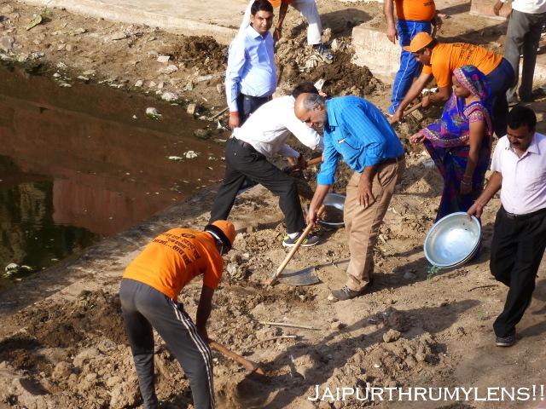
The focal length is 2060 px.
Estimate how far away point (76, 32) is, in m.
18.87
